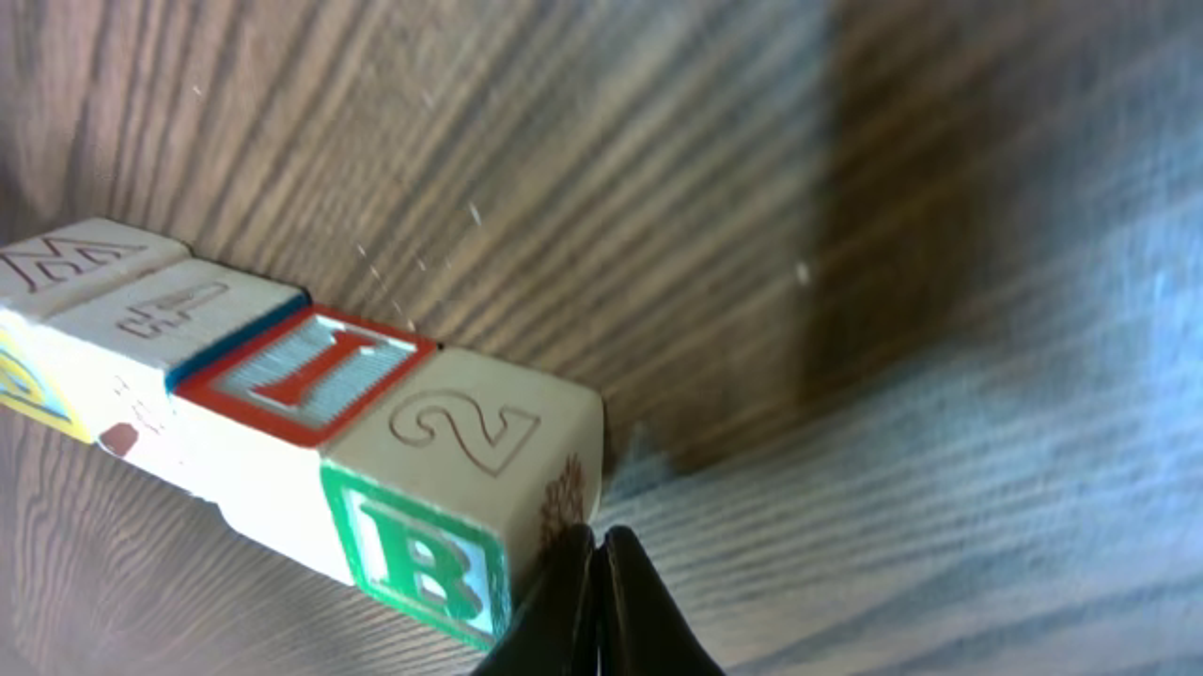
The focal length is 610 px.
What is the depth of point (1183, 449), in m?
0.07
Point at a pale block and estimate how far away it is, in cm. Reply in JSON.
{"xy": [132, 340], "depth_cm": 9.7}
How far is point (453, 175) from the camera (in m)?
0.09
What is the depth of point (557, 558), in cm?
7.9
